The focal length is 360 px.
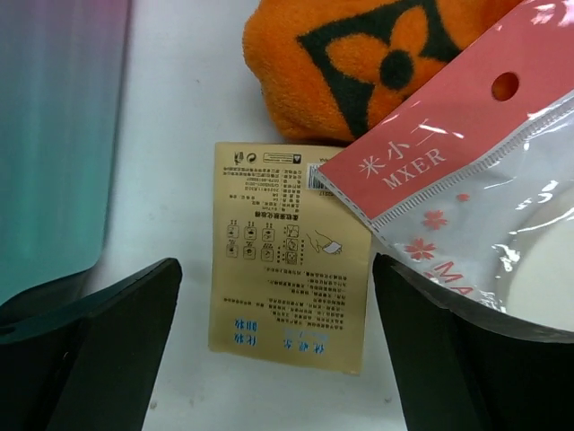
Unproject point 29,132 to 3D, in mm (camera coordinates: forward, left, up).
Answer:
(129, 95, 31)

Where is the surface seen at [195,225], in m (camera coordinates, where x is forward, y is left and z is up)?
(0.183, 0.048, -0.004)

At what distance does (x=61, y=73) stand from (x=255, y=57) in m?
0.082

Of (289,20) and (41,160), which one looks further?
(41,160)

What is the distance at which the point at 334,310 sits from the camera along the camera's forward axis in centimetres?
13.6

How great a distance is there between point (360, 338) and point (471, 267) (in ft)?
0.157

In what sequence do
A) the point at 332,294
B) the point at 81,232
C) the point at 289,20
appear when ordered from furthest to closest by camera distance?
the point at 81,232, the point at 332,294, the point at 289,20

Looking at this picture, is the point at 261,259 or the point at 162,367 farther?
the point at 162,367

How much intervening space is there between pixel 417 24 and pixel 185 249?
0.470 ft

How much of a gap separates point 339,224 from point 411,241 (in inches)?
1.03

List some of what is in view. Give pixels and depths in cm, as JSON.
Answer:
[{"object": "teal suitcase shell", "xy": [55, 136], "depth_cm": 14.2}, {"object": "tan printed packet", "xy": [292, 255], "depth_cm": 13.7}, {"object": "pink header", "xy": [448, 117], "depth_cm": 10.3}, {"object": "orange patterned towel", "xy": [360, 62], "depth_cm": 10.9}]

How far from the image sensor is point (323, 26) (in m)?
0.111

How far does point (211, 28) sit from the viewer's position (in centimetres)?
17.1

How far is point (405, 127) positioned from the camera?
0.352 ft

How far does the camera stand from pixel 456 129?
0.340ft

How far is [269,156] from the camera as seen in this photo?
13.6 centimetres

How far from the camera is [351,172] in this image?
0.392 feet

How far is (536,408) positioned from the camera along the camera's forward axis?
0.183 feet
